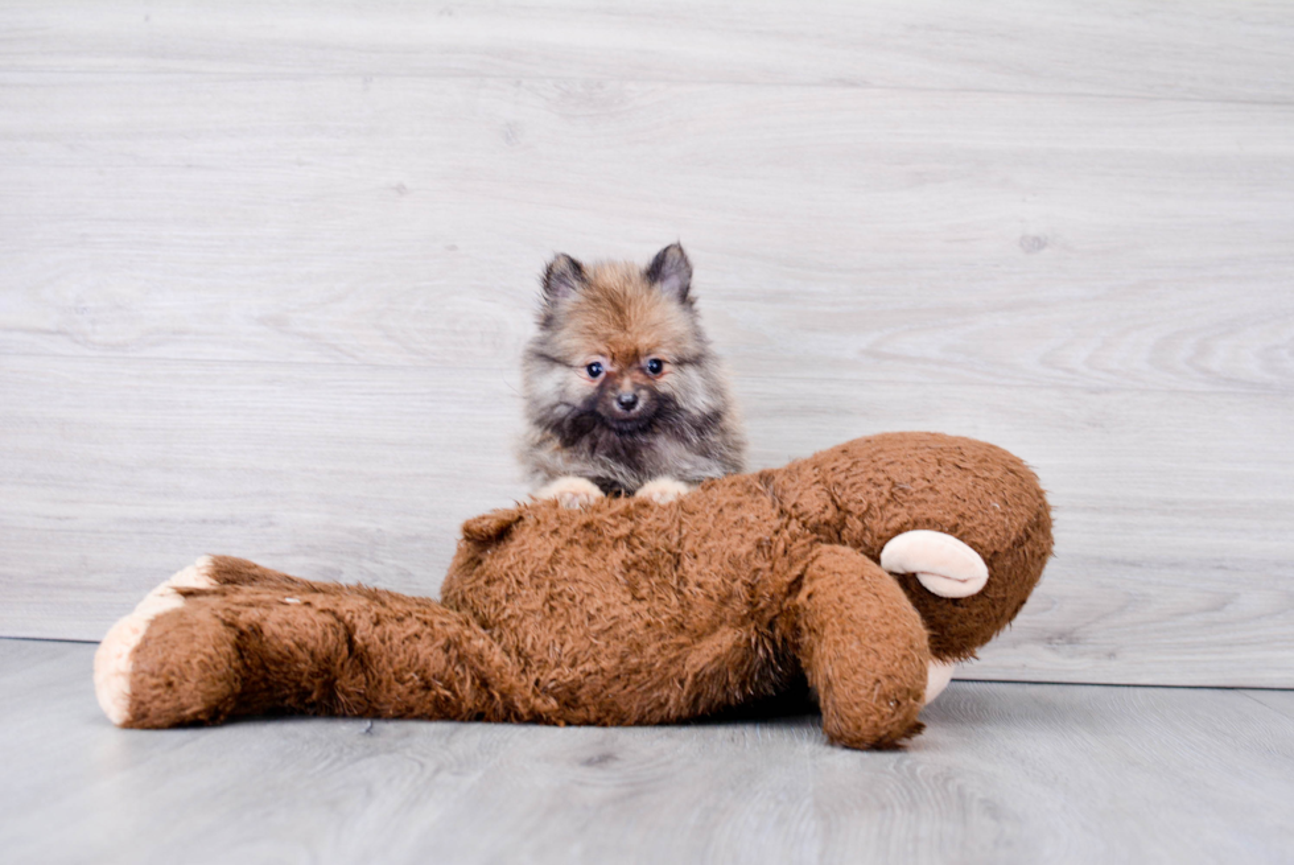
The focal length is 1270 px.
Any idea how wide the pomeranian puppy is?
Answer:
12.7cm
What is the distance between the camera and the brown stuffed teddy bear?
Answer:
72.1cm
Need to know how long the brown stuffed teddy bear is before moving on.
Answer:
53.7cm
